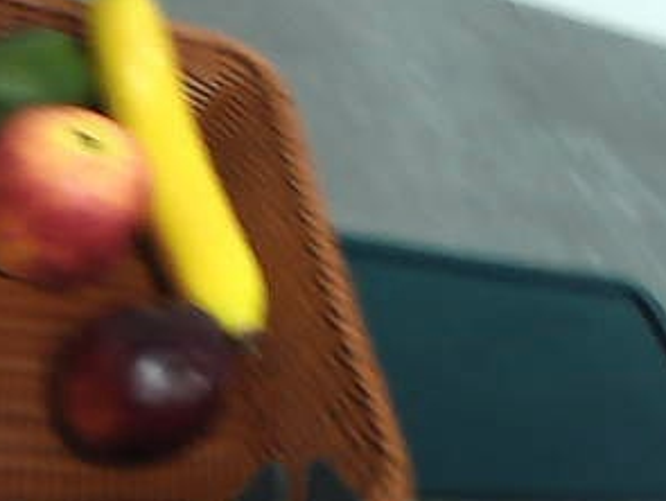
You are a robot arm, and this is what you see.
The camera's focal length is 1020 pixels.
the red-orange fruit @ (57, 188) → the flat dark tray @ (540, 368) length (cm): 29.6
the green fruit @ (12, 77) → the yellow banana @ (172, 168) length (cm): 7.7
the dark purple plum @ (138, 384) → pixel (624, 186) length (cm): 51.4
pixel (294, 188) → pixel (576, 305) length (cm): 23.2
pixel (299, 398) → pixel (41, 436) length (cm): 10.4
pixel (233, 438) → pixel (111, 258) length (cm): 9.0
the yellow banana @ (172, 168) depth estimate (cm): 45.1
